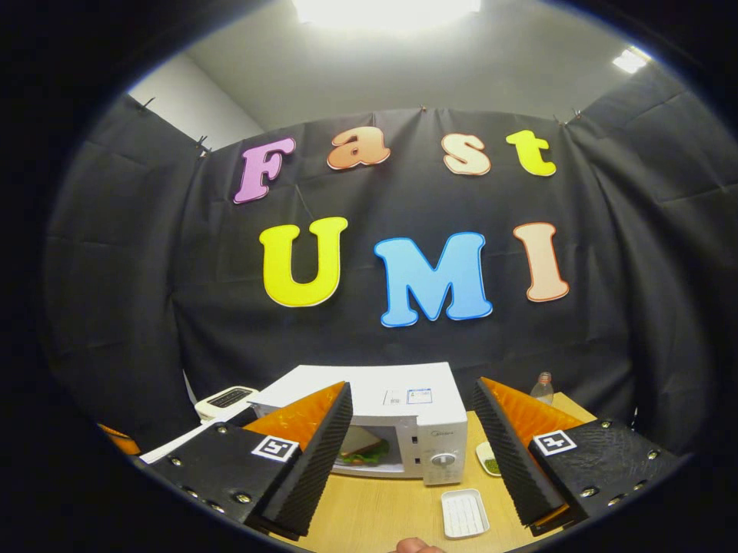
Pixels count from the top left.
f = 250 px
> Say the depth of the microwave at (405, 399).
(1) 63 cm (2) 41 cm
(2) 41 cm
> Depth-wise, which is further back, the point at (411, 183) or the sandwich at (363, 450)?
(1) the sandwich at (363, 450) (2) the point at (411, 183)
(2) the point at (411, 183)
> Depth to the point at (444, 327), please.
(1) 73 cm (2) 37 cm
(1) 73 cm
